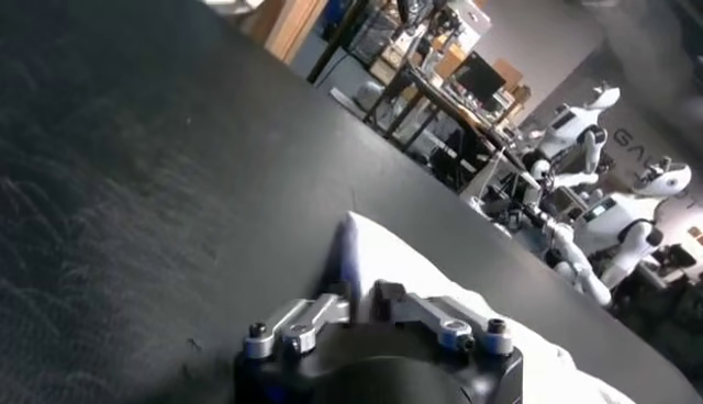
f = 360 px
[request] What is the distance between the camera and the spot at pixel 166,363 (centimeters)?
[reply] Estimated at 15 cm.
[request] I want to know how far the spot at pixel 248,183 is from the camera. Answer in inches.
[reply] Maybe 11 in.
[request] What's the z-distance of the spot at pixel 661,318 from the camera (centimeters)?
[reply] It's 192 cm away.
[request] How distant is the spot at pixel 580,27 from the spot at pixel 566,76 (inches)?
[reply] About 30 in, straight-line.
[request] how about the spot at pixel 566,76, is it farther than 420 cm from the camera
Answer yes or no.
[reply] Yes.
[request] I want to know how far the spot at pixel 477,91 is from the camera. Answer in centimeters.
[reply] 374 cm.
